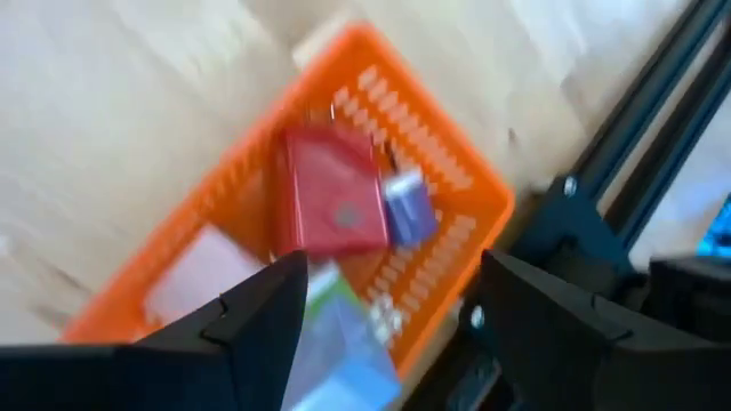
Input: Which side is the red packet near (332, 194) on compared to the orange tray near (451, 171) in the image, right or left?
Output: left
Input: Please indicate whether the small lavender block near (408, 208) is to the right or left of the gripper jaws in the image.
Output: right
